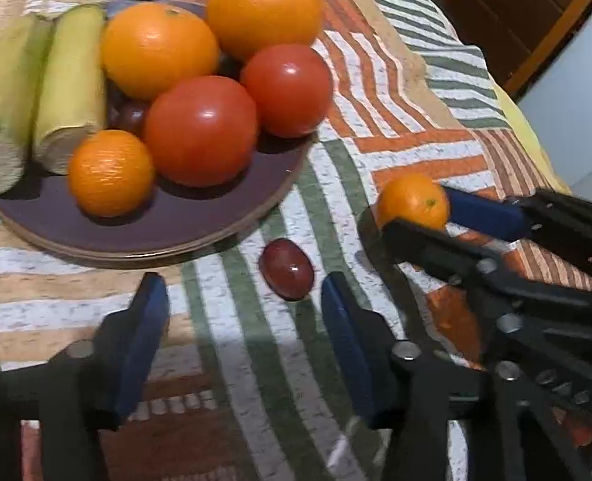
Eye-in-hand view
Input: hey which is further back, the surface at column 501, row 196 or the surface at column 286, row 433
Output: The surface at column 501, row 196
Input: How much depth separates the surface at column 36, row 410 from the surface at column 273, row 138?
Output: About 0.120 m
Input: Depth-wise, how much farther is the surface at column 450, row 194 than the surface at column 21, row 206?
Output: About 0.041 m
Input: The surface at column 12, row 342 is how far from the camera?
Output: About 0.106 m
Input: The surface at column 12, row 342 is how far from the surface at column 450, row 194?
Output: About 0.203 m
